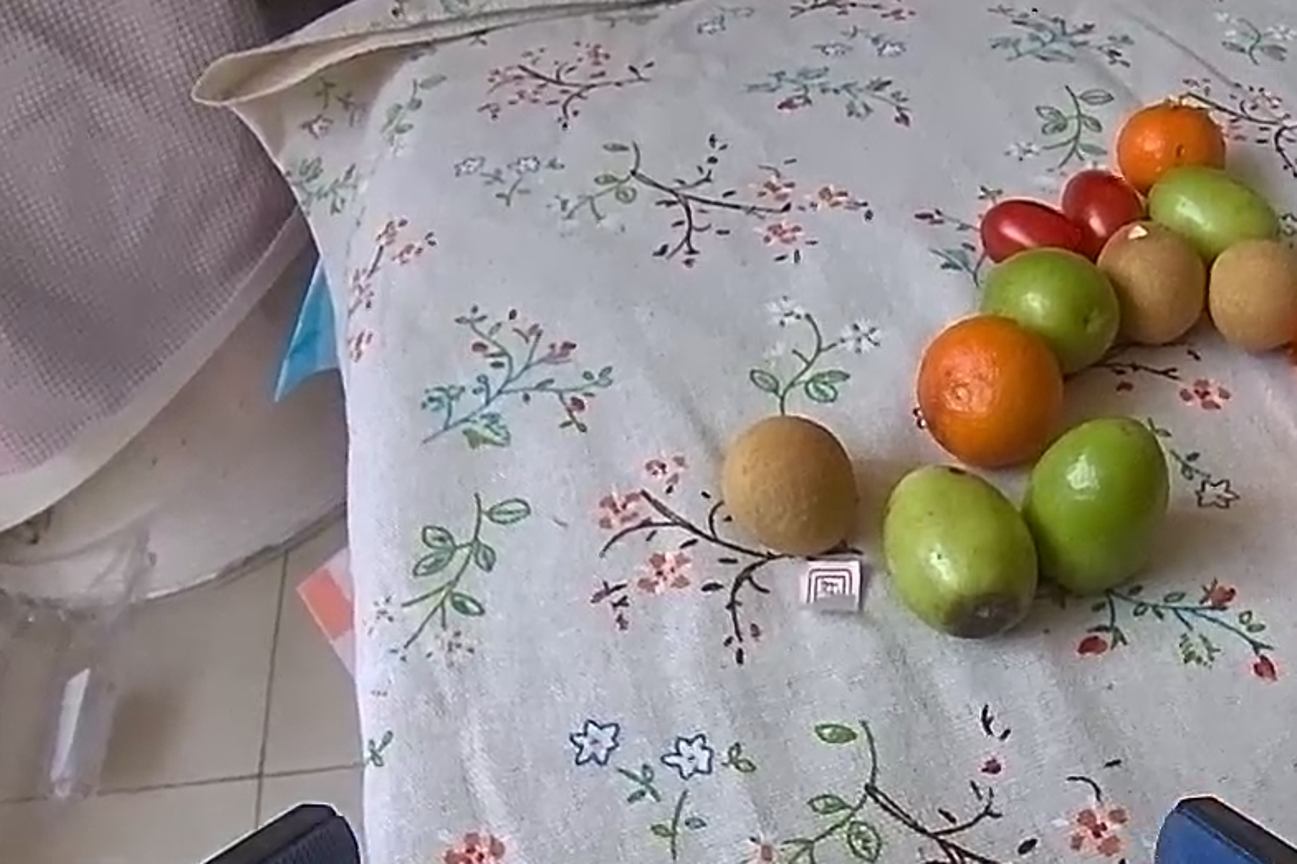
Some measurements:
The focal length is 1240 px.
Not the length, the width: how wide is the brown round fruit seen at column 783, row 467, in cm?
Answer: 2.7 centimeters.
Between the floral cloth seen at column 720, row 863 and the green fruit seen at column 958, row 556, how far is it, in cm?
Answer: 7.1 centimeters.
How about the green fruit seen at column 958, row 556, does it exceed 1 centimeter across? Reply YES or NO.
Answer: YES.
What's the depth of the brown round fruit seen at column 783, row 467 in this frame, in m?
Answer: 0.244 meters.
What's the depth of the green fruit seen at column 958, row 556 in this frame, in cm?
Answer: 22.7 centimeters.
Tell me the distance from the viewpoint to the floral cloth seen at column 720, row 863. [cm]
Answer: 21.5 centimeters.
